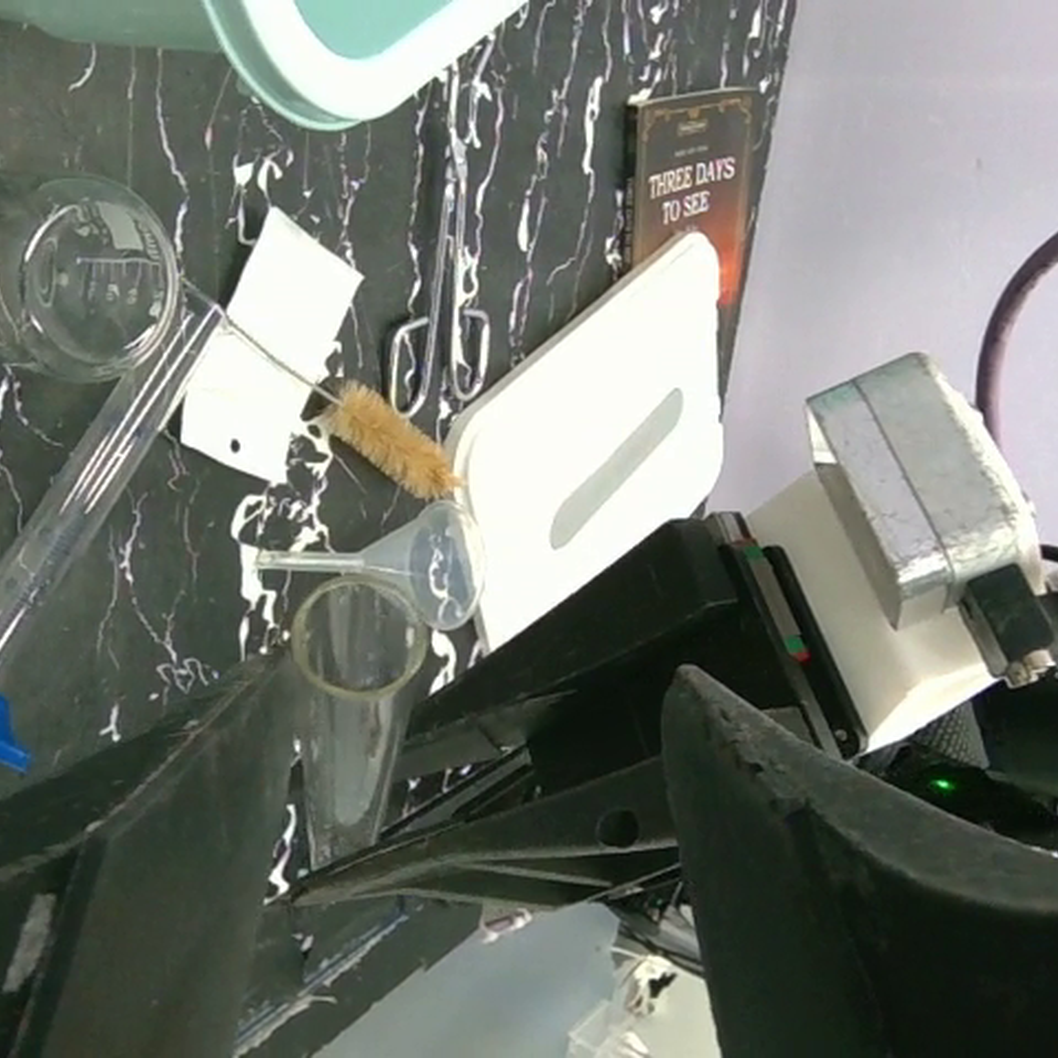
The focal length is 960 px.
Which direction, left or right from the camera's perspective, does the flat packet seen at [272, 340] travel if someone pushes it directly away from the blue-capped tube?
A. right
B. left
-> A. right
The gripper is over the blue-capped tube and must go to the flat packet seen at [272, 340]. Which way across the image should it move, right or left?
A. right
B. left
-> A. right
